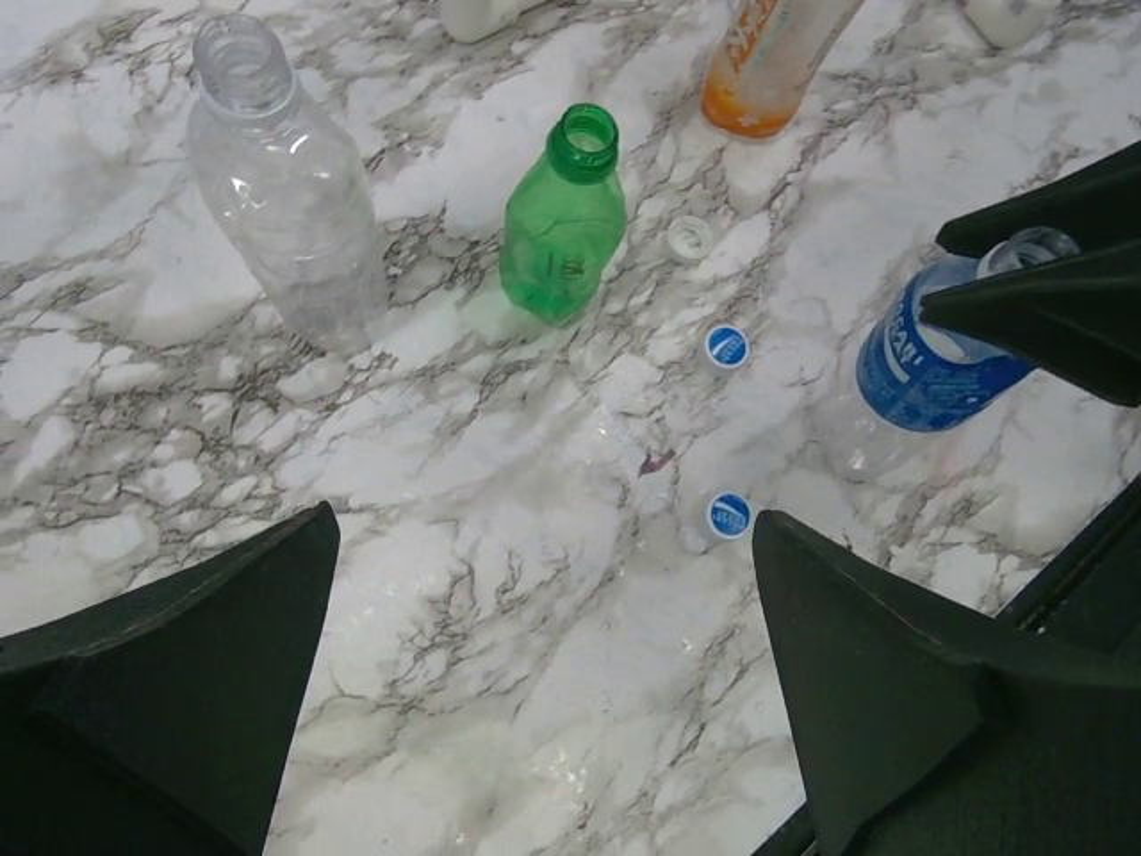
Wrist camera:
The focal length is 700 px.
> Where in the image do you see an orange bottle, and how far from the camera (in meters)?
column 767, row 70, 0.421 m
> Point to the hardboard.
I can't spot any hardboard.
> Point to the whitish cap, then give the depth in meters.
column 690, row 234, 0.466 m
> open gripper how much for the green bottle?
0.056 m
